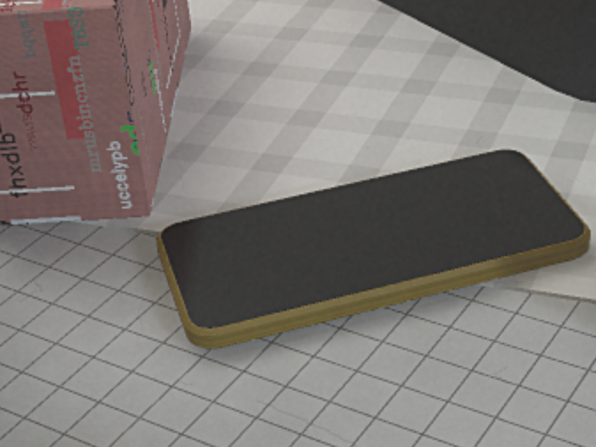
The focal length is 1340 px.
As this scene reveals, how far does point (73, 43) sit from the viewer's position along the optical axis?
459mm

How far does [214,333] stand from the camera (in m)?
0.42

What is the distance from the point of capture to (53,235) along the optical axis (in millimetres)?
496

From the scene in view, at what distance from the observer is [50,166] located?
19.16 inches
